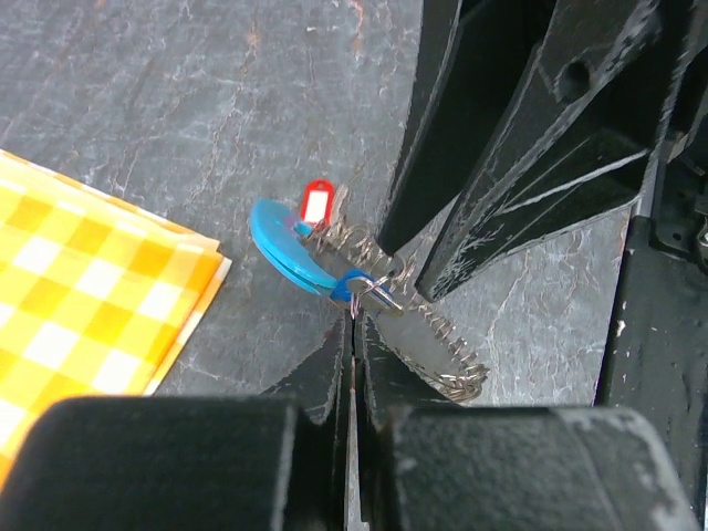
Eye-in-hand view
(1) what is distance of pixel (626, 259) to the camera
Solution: about 31.6 centimetres
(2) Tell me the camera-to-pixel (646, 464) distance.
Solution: about 3.1 centimetres
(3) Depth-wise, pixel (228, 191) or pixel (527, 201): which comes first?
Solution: pixel (527, 201)
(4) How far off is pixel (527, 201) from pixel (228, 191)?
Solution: about 25.6 centimetres
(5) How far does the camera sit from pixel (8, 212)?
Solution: about 31.6 centimetres
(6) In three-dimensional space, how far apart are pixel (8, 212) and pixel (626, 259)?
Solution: about 45.6 centimetres
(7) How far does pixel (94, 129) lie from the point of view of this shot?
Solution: about 36.0 centimetres
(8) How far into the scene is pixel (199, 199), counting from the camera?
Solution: about 33.1 centimetres
